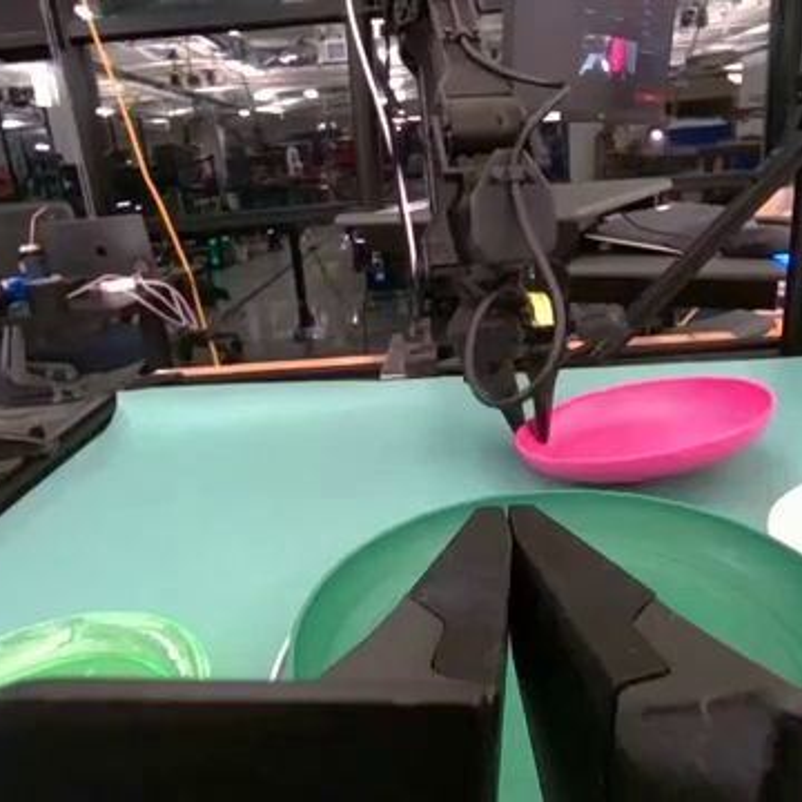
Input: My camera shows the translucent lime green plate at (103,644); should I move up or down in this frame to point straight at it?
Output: Down.
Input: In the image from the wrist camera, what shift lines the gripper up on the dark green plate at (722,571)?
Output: Right 5.4 in and down 5.9 in.
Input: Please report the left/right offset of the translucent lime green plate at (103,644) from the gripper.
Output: Left 7.5 in.
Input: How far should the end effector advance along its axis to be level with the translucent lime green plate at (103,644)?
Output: 8.9 in.
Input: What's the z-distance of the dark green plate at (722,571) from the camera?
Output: 14.5 in.
